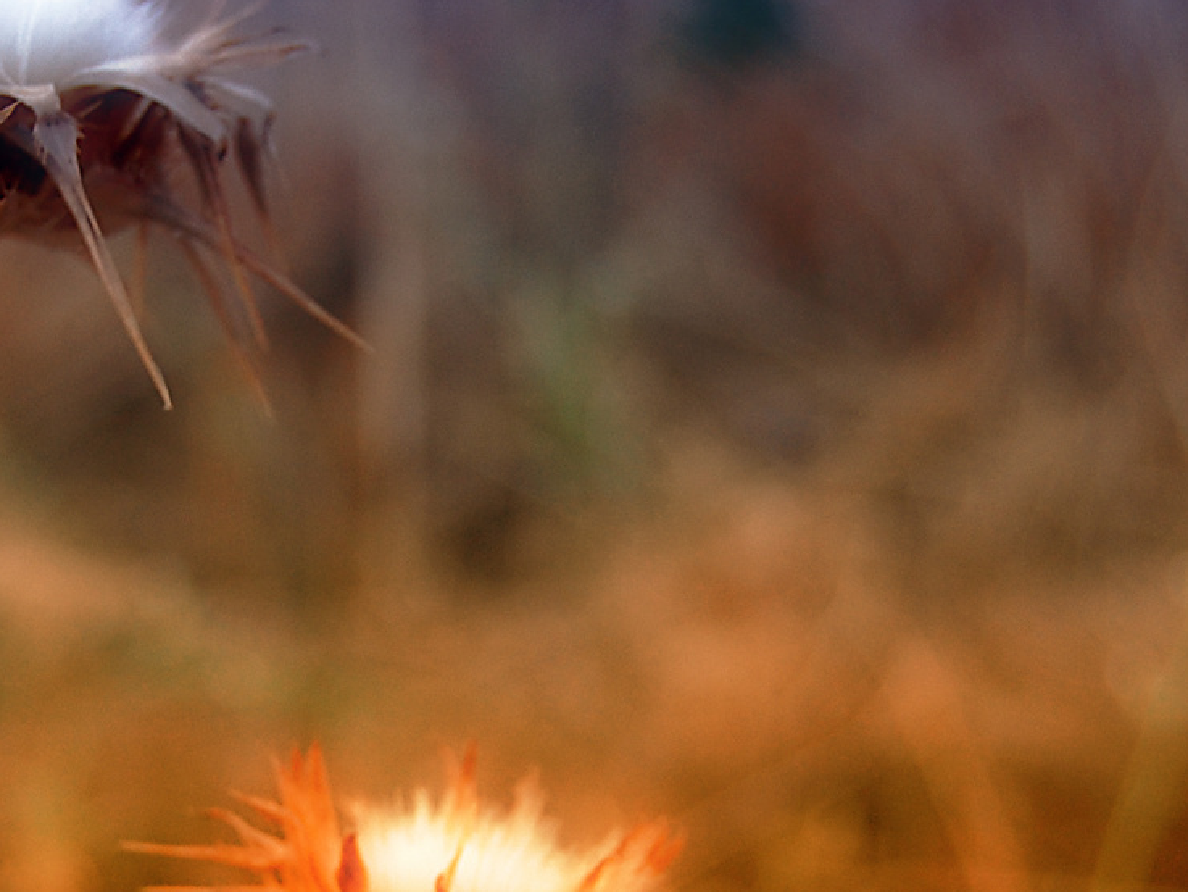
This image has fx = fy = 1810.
**Question:** What depth does the camera see the curved thorn at (94, 236) at? Give it in cm.
**Answer:** 15.1

